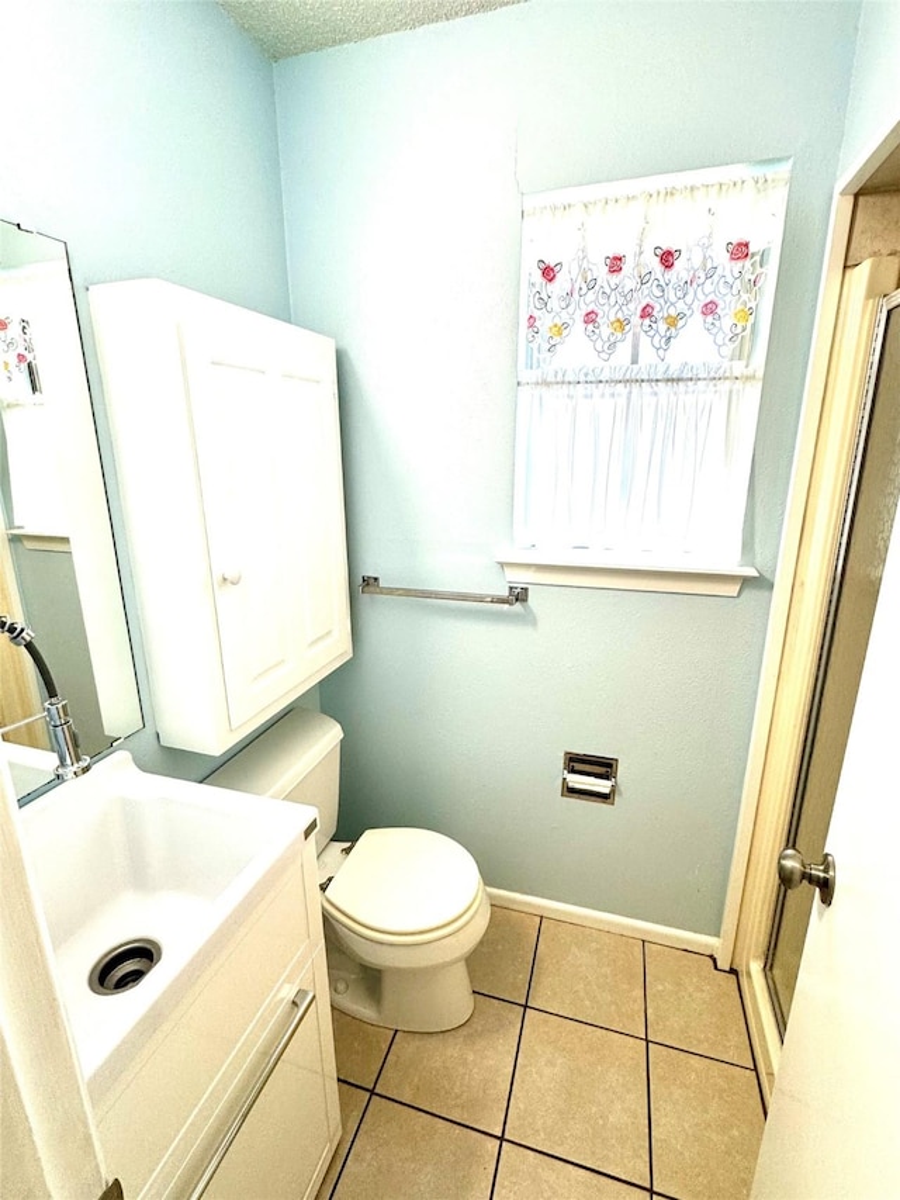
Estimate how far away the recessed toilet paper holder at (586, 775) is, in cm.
170.6
